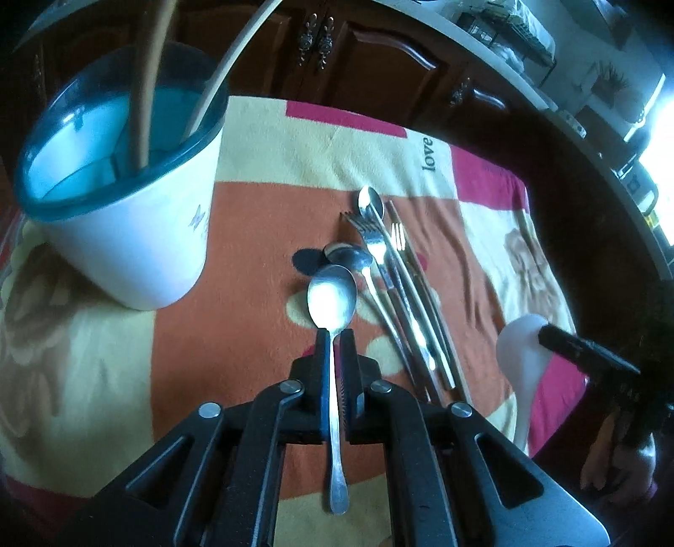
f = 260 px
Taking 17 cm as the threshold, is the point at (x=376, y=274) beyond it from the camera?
yes

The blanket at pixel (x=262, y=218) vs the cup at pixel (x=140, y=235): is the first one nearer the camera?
no

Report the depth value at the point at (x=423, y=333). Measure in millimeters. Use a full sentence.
Along the camera's viewing axis, the point at (x=423, y=333) is 207 mm out.

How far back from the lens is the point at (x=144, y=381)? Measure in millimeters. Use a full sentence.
From the lens, the point at (x=144, y=381) is about 123 mm away.

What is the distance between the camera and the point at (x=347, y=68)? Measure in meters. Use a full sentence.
Relative to the camera, the point at (x=347, y=68) sits at a depth of 0.485 m.

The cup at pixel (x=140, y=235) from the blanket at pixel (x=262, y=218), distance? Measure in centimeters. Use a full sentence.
The distance from the cup at pixel (x=140, y=235) to the blanket at pixel (x=262, y=218) is 13.9 cm.

